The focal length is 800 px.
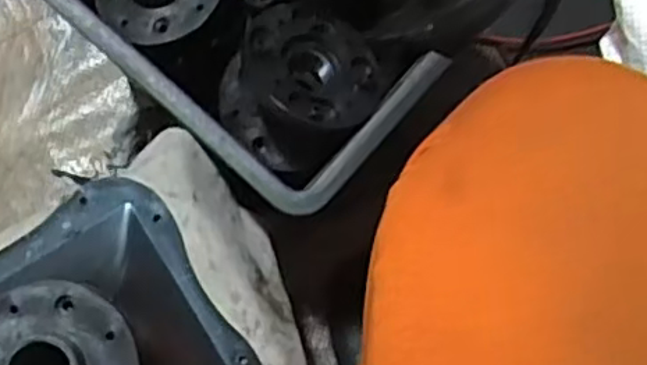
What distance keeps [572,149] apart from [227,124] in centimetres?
26.7

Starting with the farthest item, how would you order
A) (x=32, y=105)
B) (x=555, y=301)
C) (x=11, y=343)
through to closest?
(x=32, y=105) > (x=11, y=343) > (x=555, y=301)

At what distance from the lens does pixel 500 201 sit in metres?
0.366

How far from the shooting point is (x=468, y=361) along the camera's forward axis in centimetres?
36.7

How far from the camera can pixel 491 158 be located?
373mm

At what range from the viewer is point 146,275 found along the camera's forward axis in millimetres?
481

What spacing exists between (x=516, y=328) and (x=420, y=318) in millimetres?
45

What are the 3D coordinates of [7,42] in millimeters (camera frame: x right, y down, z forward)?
(-309, -136, 765)

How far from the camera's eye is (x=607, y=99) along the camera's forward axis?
36.6cm

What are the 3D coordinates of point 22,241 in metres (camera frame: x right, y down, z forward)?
(-0.190, 0.037, 0.487)

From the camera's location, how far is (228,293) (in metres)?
0.490

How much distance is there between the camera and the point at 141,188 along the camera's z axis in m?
0.496

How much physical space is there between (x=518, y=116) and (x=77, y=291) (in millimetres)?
241

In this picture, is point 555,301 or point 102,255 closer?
point 555,301

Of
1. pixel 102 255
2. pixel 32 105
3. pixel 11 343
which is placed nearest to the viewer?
pixel 11 343

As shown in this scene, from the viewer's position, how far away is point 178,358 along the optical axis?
0.471 metres

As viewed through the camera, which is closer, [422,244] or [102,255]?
[422,244]

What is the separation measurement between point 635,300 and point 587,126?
0.254 ft

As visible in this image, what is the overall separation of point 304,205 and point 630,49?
21.8cm

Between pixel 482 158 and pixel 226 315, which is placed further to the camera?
pixel 226 315

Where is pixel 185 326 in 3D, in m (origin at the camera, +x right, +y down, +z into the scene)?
(-0.084, 0.088, 0.478)

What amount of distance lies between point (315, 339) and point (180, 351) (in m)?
0.275

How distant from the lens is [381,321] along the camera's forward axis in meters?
0.402
